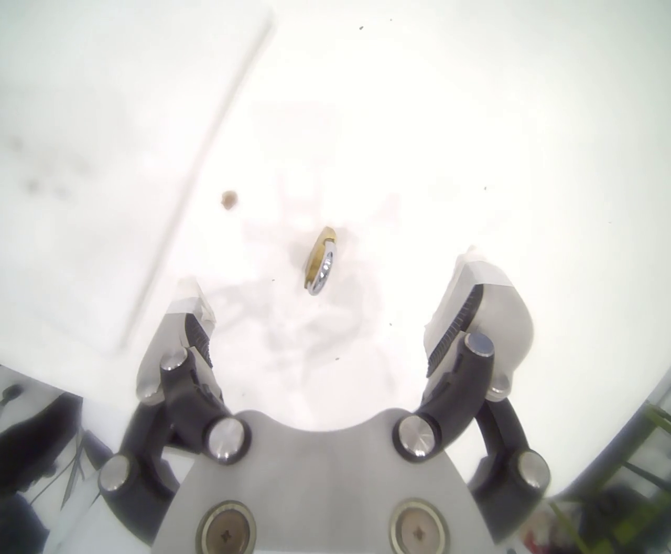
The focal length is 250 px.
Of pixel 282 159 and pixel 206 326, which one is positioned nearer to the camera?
pixel 206 326

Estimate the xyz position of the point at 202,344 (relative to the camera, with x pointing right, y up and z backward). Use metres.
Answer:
(-0.050, -0.029, -0.093)

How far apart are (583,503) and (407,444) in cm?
196.7

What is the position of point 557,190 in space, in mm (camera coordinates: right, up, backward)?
(191, 66, -209)

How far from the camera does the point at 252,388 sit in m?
0.243

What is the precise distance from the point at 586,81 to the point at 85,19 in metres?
0.376

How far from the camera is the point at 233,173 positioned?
0.186 m

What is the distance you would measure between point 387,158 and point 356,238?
0.066m

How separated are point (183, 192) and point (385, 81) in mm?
169

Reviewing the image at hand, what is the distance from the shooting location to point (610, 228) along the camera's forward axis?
22.4 cm

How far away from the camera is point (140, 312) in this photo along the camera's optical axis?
0.687 ft

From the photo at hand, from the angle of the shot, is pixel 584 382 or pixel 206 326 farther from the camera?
pixel 584 382

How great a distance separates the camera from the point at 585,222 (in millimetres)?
220

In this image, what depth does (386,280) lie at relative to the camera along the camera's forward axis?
0.222m

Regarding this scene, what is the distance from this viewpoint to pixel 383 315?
23.1 cm

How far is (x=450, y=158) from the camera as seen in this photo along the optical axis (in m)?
0.196

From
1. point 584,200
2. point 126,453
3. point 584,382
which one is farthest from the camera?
point 584,382

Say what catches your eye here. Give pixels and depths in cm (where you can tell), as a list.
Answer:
- padlock (320, 260)
- thin white sheet (104, 158): 17.3 cm
